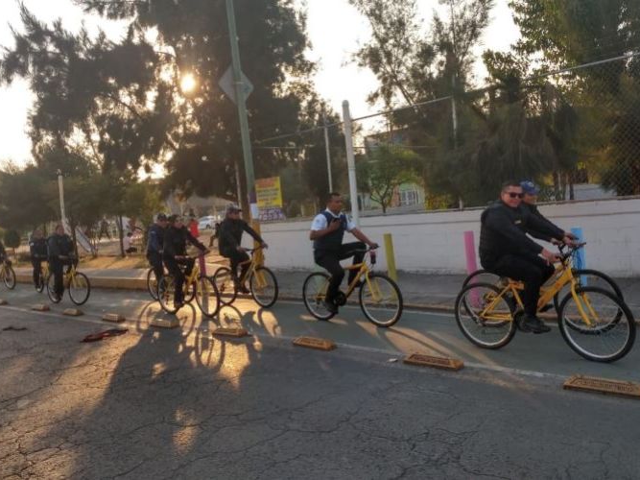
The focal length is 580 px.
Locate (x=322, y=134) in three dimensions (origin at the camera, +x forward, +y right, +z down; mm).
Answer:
(14500, 72, -2604)

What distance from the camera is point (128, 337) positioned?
8.33 meters

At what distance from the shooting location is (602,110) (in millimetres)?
9045

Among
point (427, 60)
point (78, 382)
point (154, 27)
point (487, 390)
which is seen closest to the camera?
point (487, 390)

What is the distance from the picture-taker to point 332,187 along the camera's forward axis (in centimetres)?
1399

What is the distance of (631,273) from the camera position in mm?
9416

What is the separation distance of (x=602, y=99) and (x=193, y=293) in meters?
7.32

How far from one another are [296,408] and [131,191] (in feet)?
83.5

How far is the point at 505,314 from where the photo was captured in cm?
605

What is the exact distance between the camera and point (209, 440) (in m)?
4.24

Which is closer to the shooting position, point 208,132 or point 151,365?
point 151,365

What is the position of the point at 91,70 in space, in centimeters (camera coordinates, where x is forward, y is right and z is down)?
(2053, -800, -593)

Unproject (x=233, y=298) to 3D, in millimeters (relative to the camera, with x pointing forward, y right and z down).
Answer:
(10204, -1504, 1012)

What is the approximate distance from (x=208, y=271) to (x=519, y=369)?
11.1 m

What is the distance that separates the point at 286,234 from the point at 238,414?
32.0 feet

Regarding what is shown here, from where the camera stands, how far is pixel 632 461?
3454 mm

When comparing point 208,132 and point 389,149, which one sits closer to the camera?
point 389,149

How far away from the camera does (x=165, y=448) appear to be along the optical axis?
13.6 feet

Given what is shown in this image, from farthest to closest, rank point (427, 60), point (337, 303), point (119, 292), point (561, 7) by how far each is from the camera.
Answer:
point (427, 60) → point (119, 292) → point (561, 7) → point (337, 303)

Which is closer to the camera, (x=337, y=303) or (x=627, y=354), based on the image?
(x=627, y=354)

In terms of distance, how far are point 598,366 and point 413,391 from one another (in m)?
1.77

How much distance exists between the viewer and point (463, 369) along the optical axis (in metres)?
5.53

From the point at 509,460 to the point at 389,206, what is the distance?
13.0 meters
